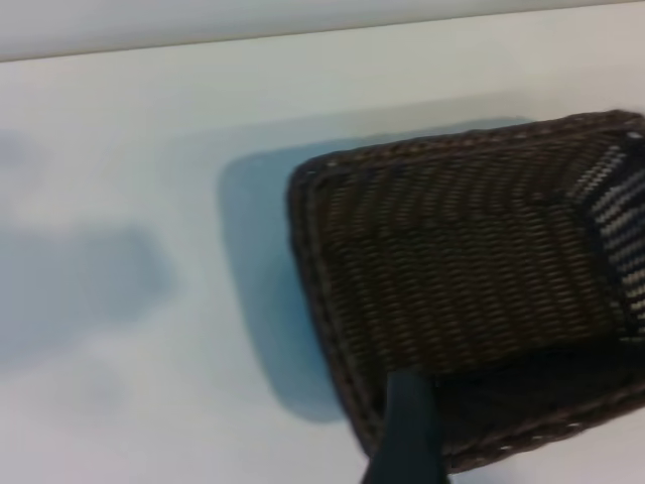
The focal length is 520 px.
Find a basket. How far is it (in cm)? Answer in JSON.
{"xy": [302, 212], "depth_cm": 35.8}
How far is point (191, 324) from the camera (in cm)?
36.5
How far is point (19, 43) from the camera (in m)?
0.44
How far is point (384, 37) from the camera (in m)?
0.54
